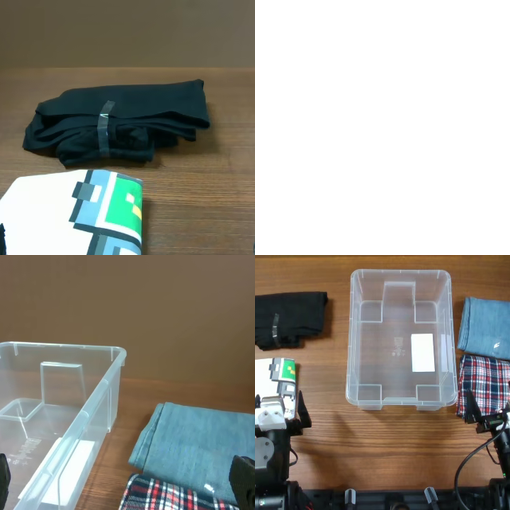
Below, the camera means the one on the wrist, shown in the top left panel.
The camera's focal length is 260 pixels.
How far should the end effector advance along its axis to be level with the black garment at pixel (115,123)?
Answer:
Approximately 0.235m.
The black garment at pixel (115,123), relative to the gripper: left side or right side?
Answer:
Left.
